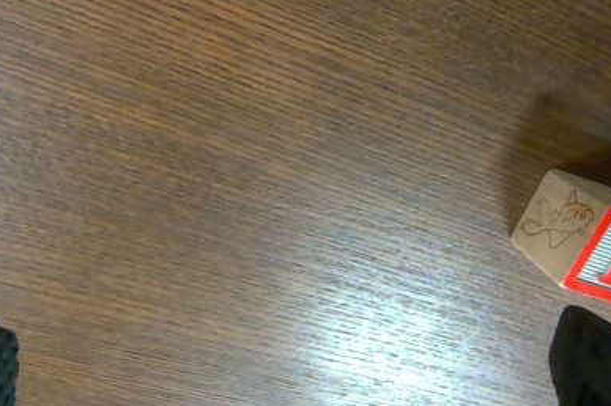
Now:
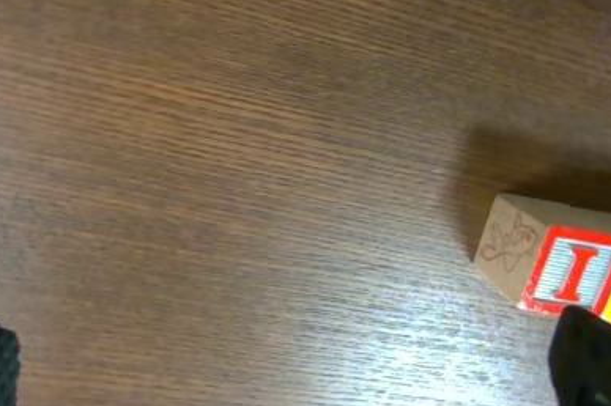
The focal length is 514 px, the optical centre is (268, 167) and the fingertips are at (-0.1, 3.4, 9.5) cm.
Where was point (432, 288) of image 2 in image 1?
[464, 258]
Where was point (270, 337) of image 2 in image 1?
[292, 286]
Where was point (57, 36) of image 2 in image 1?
out of view
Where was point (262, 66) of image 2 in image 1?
out of view
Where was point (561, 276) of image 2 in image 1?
[610, 259]
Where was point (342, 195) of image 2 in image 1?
[392, 149]
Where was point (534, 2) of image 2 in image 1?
out of view
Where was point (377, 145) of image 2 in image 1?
[437, 101]
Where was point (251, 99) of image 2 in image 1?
[315, 33]
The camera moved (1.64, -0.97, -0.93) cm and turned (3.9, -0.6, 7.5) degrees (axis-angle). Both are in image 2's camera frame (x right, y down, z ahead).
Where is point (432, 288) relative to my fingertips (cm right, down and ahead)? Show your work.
In image 1: (464, 258)
Lens distortion: small
Corrected for the turn = (464, 258) rotated by (-3.9, 0.6, -7.5) degrees = (485, 268)
Disparity in x = 485 − 432 = 53 px
Pixels from centre = 485 − 268 = 217 px
Depth = (focal length × move right − pixels from centre × move ahead) / disparity = (514 × 1.64 − 217 × (-0.93)) / 53 = (842.96 − (-201.81)) / 53 = 1044.77 / 53 = 19.7 cm
Right of the camera = (x − centre x) × depth / focal length = (432 − 268) × 19.7 / 514 = 6.3 cm
Down from the camera = (y − centre y) × depth / focal length = (288 − 167) × 19.7 / 514 = 4.6 cm
Offset = (right, down, depth) − fingertips = (6.3, 4.6, 19.7) − (-0.1, 3.4, 9.5) = (6.4, 1.2, 10.2) cm
Between the fingers? no
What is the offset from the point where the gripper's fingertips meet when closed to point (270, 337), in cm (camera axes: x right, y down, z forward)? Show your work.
In image 1: (292, 286)
Lens distortion: small
Corrected for the turn = (292, 286) rotated by (-3.9, 0.6, -7.5) degrees = (316, 319)
Disparity in x = 316 − 270 = 46 px
Pixels from centre = 316 − 268 = 48 px
Depth = (focal length × move right − pixels from centre × move ahead) / disparity = (514 × 1.64 − 48 × (-0.93)) / 46 = (842.96 − (-44.64)) / 46 = 887.6 / 46 = 19.3 cm
Right of the camera = (x − centre x) × depth / focal length = (270 − 268) × 19.3 / 514 = 0.1 cm
Down from the camera = (y − centre y) × depth / focal length = (337 − 167) × 19.3 / 514 = 6.4 cm
Offset = (right, down, depth) − fingertips = (0.1, 6.4, 19.3) − (-0.1, 3.4, 9.5) = (0.2, 3.0, 9.8) cm
Between the fingers? no
